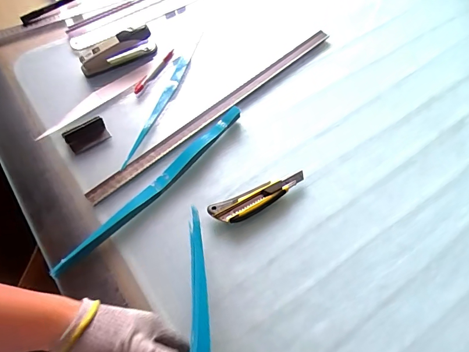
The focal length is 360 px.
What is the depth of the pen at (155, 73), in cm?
68.5
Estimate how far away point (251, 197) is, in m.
0.548
